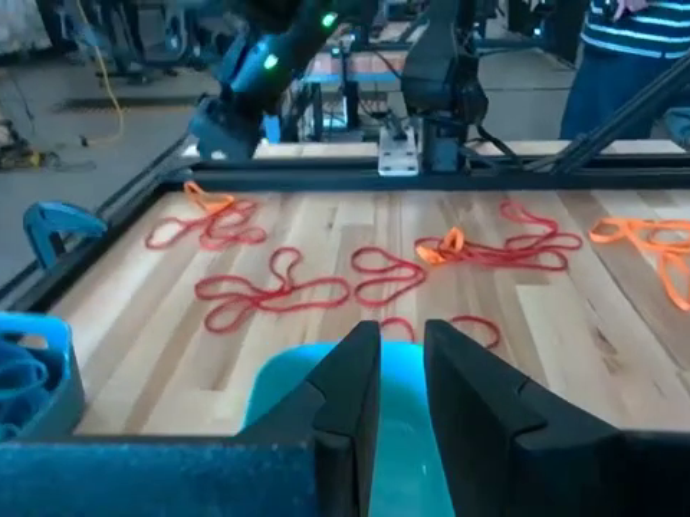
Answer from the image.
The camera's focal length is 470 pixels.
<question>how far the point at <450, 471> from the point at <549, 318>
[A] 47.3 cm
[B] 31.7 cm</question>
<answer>[B]</answer>
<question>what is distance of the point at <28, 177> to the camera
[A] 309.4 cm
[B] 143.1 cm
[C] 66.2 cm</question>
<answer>[A]</answer>
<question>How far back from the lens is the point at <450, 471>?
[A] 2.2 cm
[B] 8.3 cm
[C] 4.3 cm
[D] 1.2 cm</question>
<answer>[B]</answer>
